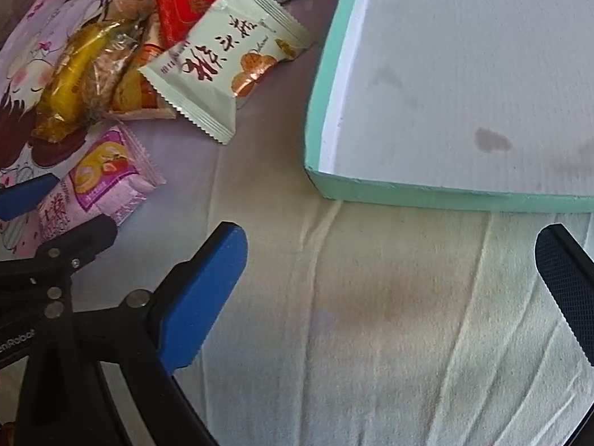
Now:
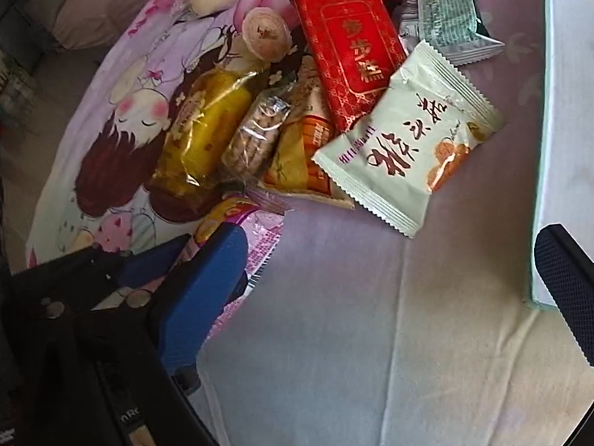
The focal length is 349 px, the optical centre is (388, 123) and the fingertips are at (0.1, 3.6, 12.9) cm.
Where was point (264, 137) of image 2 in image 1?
[113, 69]
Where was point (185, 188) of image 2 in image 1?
[57, 132]
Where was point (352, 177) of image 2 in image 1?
[172, 87]
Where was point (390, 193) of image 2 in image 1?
[202, 100]
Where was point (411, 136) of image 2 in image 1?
[220, 47]
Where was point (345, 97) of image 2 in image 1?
[175, 25]
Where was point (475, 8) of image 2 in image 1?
out of view
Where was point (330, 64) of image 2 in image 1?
[166, 0]
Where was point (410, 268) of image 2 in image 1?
[222, 171]
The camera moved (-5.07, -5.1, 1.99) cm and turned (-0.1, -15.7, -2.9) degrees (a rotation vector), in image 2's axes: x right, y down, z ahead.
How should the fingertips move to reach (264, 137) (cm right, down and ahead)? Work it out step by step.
In image 1: (113, 69)
Lens distortion: too large to triangulate
Depth ~ 19.0 cm
Right of the camera ~ -7.1 cm
Down from the camera ~ 0.8 cm
Offset = (right, down, depth) - fingertips = (-7.1, 0.8, 19.0) - (0.1, 3.6, 12.9) = (-7.2, -2.8, 6.1) cm
Is that point where the fingertips would close? no
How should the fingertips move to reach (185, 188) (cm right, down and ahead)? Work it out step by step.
In image 1: (57, 132)
Lens distortion: too large to triangulate
Depth ~ 20.4 cm
Right of the camera ~ -13.7 cm
Down from the camera ~ 4.4 cm
Offset = (right, down, depth) - fingertips = (-13.7, 4.4, 20.4) - (0.1, 3.6, 12.9) = (-13.8, 0.8, 7.5) cm
Is that point where the fingertips would close? no
